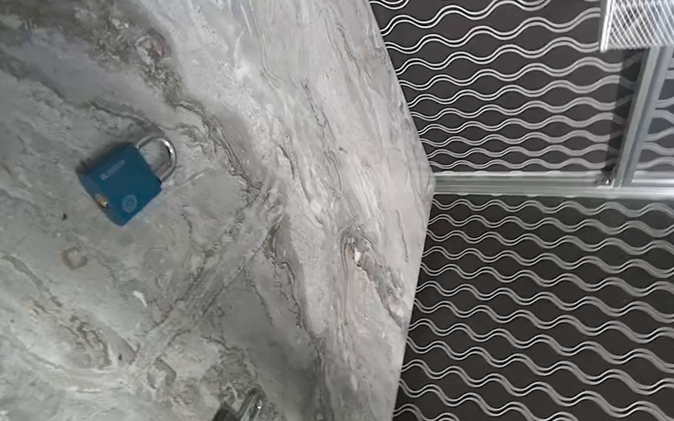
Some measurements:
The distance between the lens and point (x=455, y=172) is 37 inches.
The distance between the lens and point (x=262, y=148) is 15 inches.
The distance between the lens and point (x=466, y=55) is 26 inches.
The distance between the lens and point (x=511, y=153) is 32 inches.
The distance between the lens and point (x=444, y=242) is 36 inches.
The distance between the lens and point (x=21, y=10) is 9 inches.
